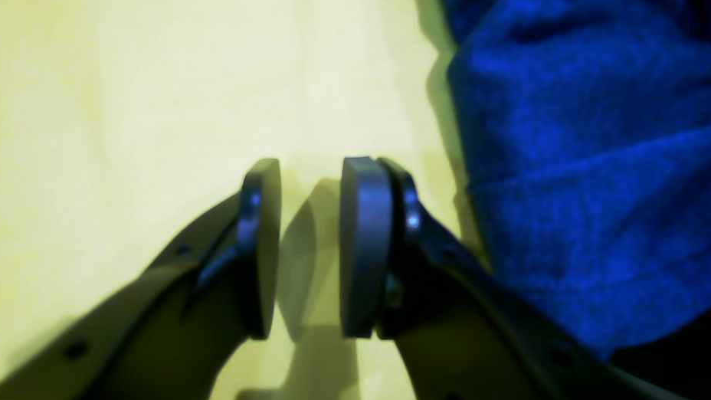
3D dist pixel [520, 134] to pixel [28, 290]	14.2cm
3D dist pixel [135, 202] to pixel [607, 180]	13.6cm
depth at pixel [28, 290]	10.2cm
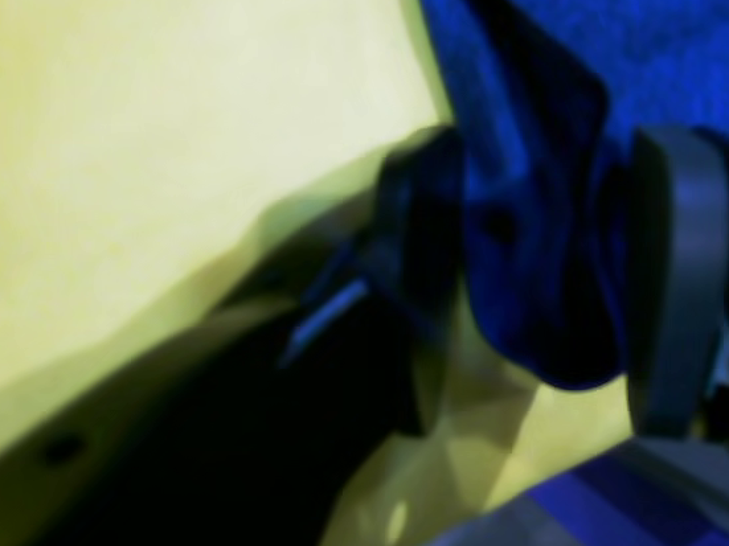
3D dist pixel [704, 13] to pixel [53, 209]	10.4cm
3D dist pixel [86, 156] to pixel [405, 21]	4.5cm
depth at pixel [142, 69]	9.9cm
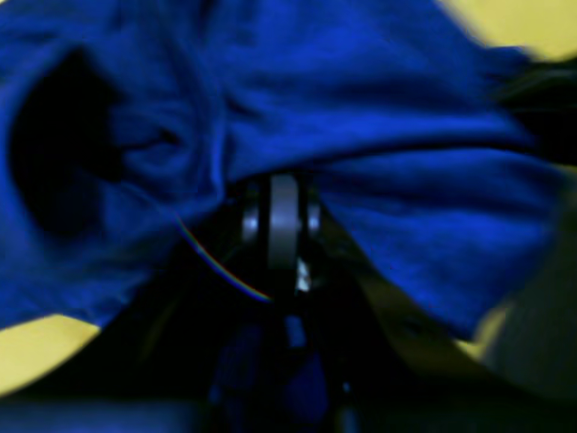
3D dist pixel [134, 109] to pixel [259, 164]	4.7cm
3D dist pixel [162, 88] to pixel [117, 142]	2.4cm
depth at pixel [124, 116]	10.9cm
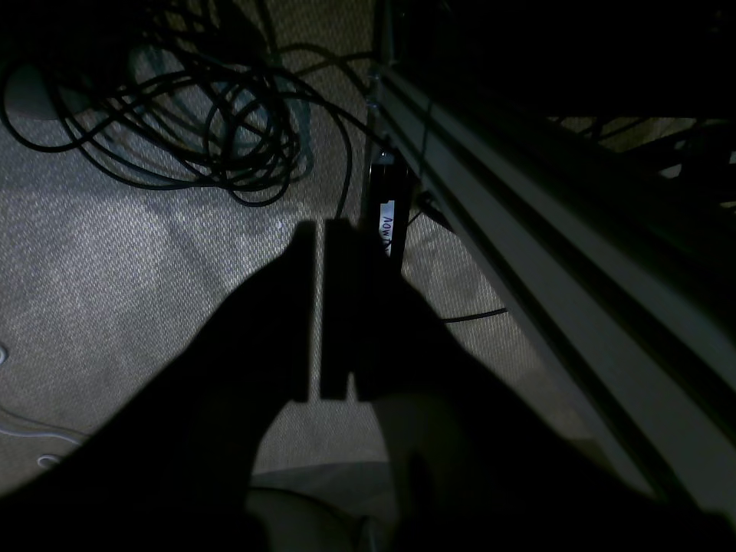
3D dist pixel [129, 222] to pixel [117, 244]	5.6cm
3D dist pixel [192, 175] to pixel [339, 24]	36.9cm
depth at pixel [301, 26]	69.3cm
